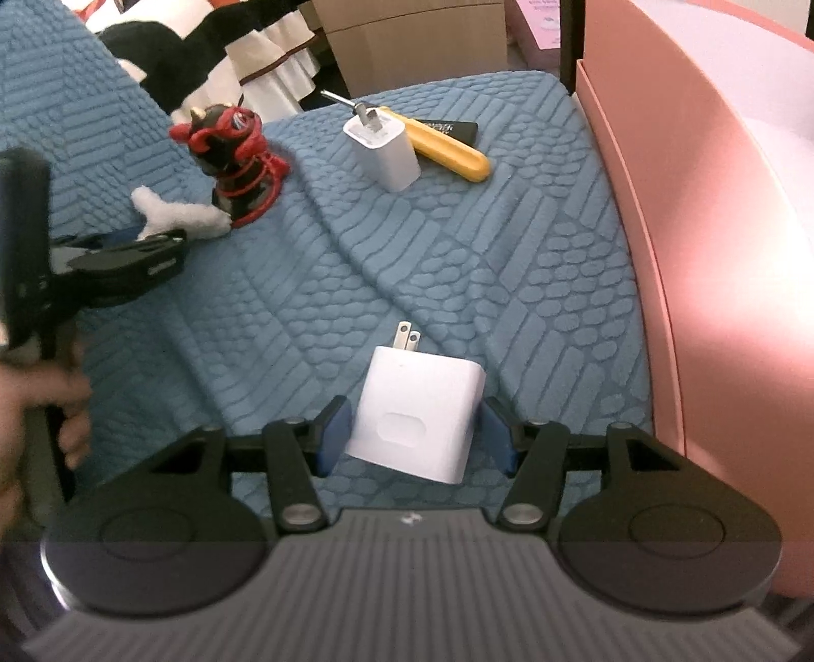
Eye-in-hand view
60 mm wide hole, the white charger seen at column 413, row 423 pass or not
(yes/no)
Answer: yes
